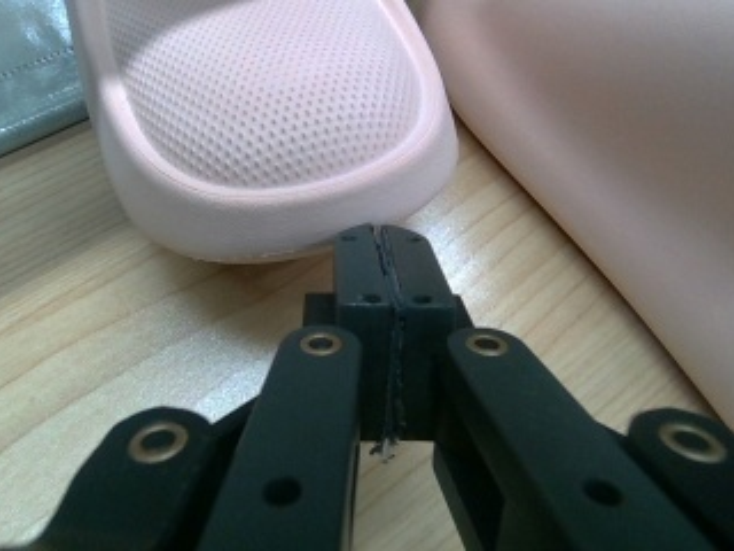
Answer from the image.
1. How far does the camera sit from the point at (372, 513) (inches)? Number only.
4.6
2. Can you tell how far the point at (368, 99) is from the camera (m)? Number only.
0.109
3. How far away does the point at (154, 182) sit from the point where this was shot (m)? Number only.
0.100
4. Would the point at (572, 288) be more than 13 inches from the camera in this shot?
No
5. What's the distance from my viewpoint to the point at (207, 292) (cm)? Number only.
13.5
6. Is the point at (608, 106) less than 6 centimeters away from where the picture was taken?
No
